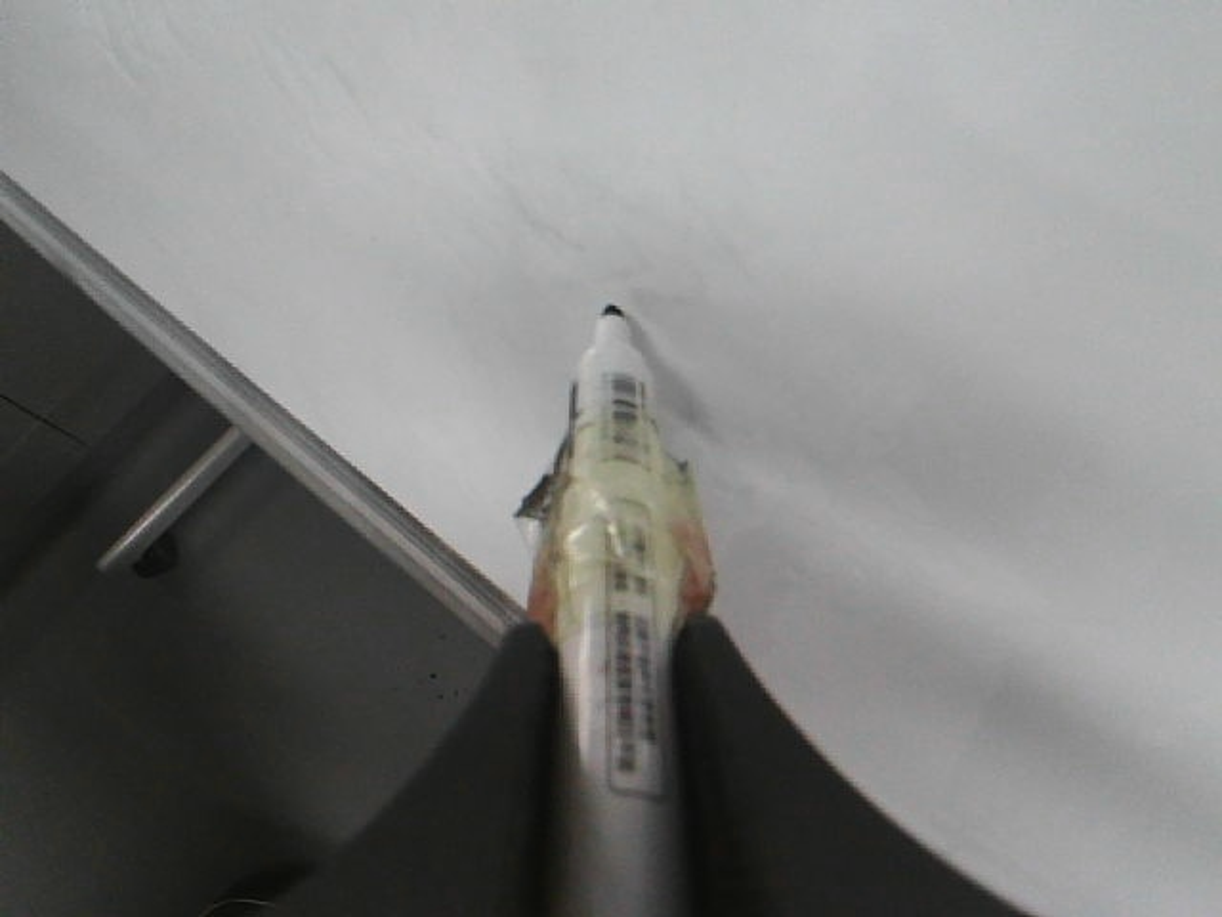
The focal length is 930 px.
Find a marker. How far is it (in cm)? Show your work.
Location: (621, 558)
Opposite edges: (529, 611), (694, 611)
Span in pixels = 694 - 529 = 165 px
Real span ≈ 2.0 cm
Distance = focal length * real span / span in pixels = 930 * 2.0 / 165 = 11.3 cm
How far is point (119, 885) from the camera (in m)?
1.078
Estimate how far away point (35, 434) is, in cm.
106.0
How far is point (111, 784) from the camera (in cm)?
112.2
